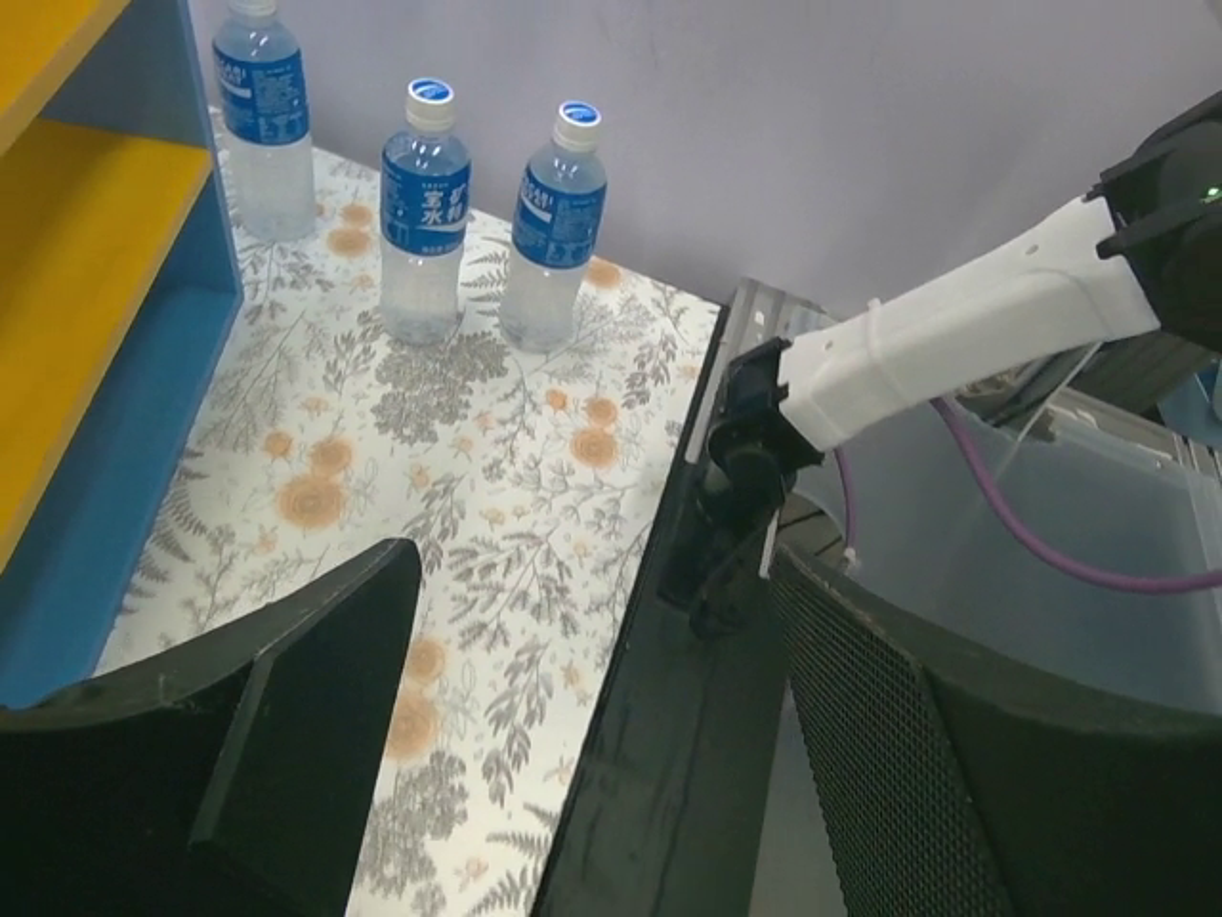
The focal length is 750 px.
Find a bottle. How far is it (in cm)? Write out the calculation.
Pixel: (562, 191)
Opposite edges: (514, 218), (596, 234)
Apparent size = sqrt((596 - 514)**2 + (234 - 218)**2) = 84 px
True size ~ 6.3 cm
Distance = focal length * true size / apparent size = 750 * 6.3 / 84 = 56.2 cm
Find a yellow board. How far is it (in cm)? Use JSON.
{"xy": [96, 201], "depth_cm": 45.0}
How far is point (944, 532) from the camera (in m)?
0.645
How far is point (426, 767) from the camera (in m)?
0.444
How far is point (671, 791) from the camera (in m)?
0.468
